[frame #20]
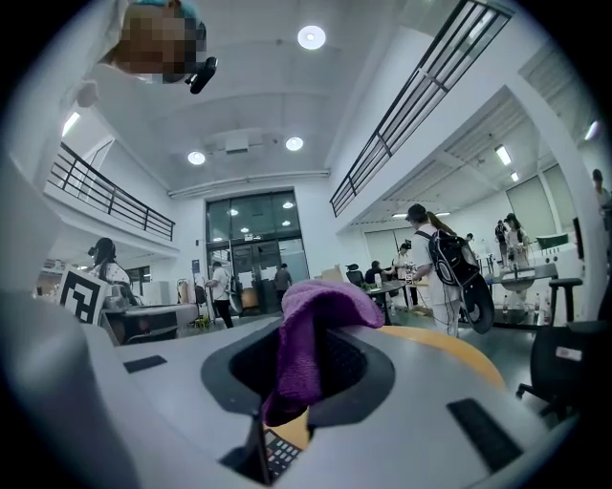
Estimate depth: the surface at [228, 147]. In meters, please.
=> 3.24 m
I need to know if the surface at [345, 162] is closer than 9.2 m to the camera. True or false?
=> true
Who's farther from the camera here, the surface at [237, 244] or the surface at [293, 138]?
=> the surface at [237, 244]
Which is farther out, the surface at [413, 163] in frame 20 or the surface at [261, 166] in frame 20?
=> the surface at [261, 166] in frame 20
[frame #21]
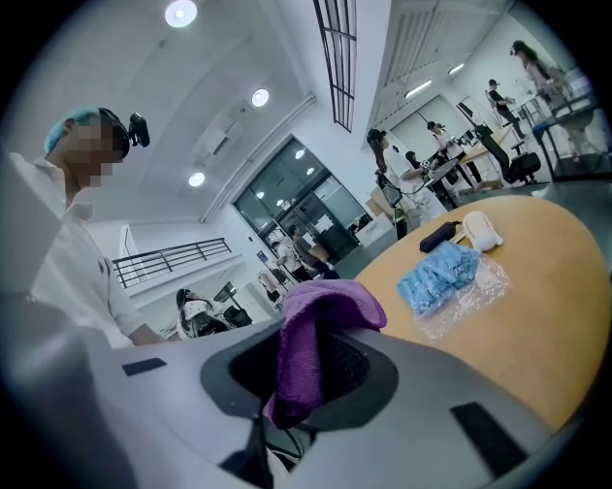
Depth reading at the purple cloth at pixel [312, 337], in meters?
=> 0.08 m
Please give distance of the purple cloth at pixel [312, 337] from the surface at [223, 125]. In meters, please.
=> 5.05 m
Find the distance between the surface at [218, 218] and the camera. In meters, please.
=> 5.35 m
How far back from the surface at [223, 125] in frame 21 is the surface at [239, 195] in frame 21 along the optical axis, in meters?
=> 2.18 m
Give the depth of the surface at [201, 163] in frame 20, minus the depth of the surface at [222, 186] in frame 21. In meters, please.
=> -1.04 m
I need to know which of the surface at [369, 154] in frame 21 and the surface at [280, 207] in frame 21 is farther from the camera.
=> the surface at [280, 207] in frame 21
